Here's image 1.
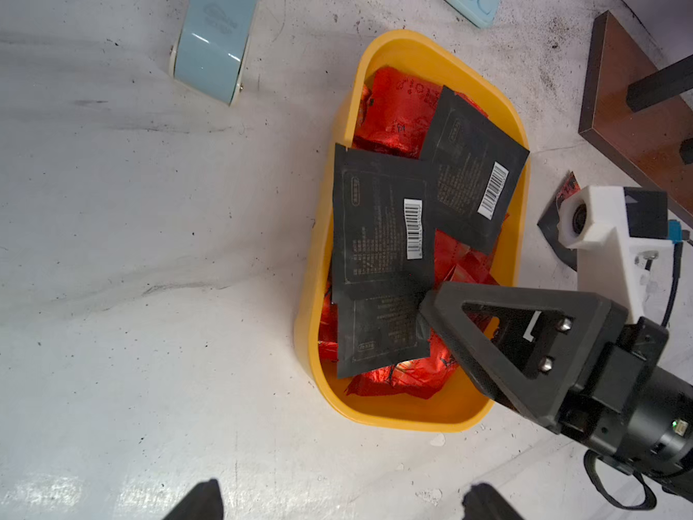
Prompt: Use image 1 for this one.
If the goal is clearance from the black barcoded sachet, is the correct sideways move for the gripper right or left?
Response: Left.

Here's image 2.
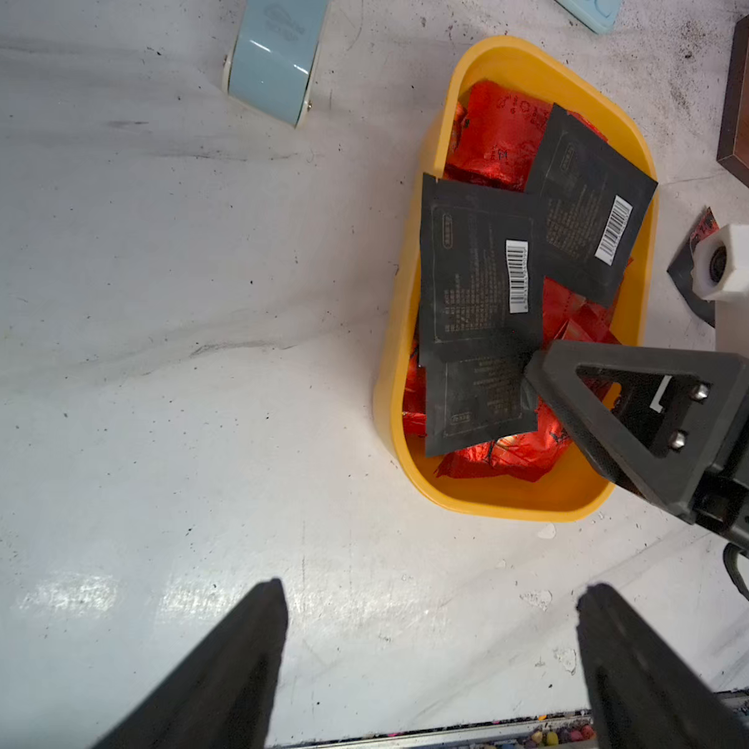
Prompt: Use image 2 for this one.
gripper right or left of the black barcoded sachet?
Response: Left.

